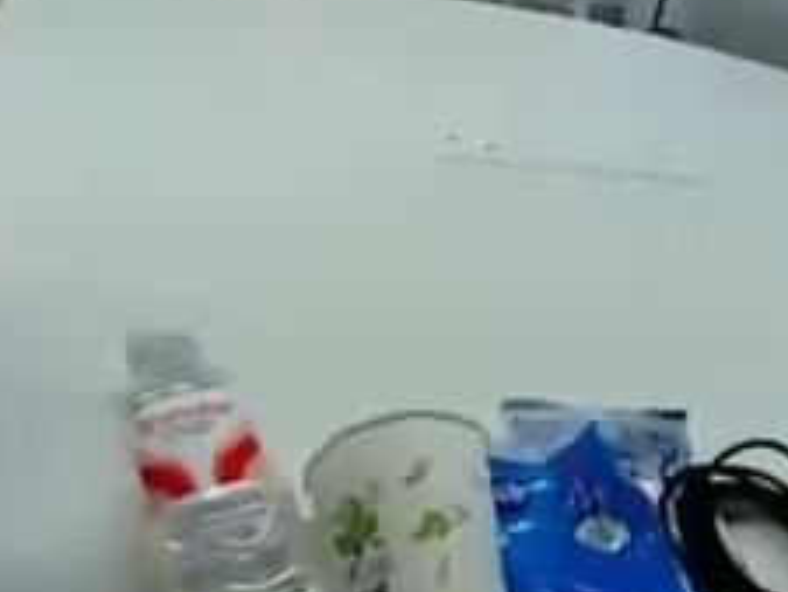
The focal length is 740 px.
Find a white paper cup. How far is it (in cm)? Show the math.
Pixel: (415, 530)
Edge pixels: (334, 552), (494, 532)
Apparent size = sqrt((494 - 334)**2 + (552 - 532)**2) = 161 px
True size ~ 5.4 cm
Depth = focal length * true size / apparent size = 740 * 5.4 / 161 = 24.8 cm
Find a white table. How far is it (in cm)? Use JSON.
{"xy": [471, 162], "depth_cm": 60.8}
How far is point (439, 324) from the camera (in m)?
0.42
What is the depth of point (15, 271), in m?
0.37
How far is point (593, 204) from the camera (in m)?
0.60
